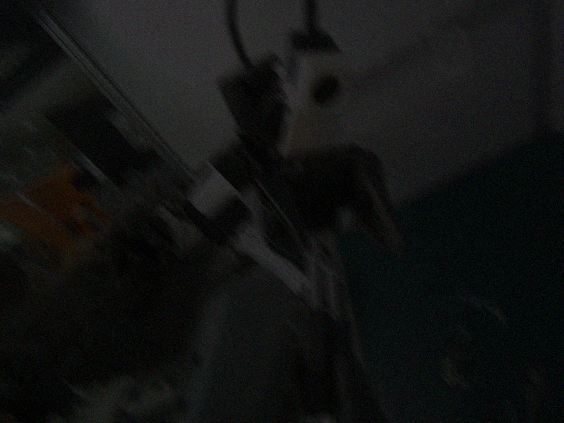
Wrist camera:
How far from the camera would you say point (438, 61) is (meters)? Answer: 0.554m.
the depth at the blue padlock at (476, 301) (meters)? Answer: It's roughly 0.435m from the lens.
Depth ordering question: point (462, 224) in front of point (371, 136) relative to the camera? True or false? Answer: True.
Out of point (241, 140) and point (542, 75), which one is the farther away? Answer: Point (542, 75) sits farther back.
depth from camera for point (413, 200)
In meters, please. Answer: 0.734m or so.
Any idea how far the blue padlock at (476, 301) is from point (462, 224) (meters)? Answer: Roughly 0.210m.
